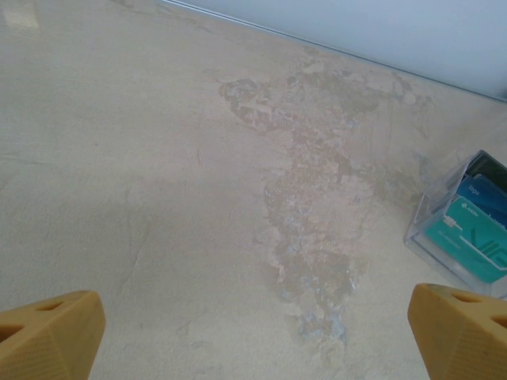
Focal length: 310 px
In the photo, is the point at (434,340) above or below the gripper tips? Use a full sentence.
In the photo, the point at (434,340) is below the gripper tips.
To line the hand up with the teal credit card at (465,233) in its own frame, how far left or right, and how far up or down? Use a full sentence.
To center the teal credit card at (465,233) on the tool axis, the gripper moves 22.1 centimeters to the right and 11.0 centimeters down.
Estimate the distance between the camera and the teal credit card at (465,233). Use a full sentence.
The camera sees the teal credit card at (465,233) at a depth of 31.7 centimeters.
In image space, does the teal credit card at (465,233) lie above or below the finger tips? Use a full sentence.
The teal credit card at (465,233) appears above the finger tips in the image.
